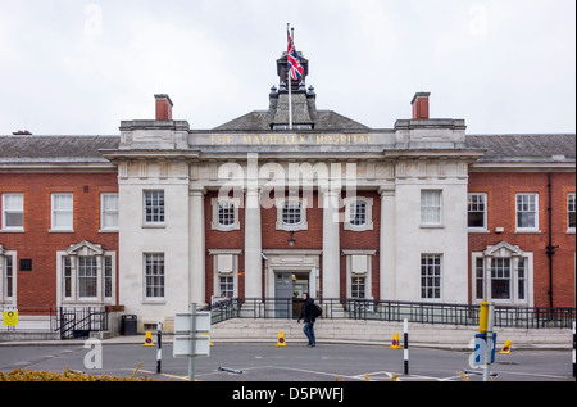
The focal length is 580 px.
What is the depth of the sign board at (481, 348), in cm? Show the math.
Edges: (481, 333), (481, 365)
Physical size ≈ 38.2 cm
Size in pixels = 365 − 333 = 32 px
Depth = focal length × physical size / size in pixels = 580 × 38.2 / 32 = 692.4 cm
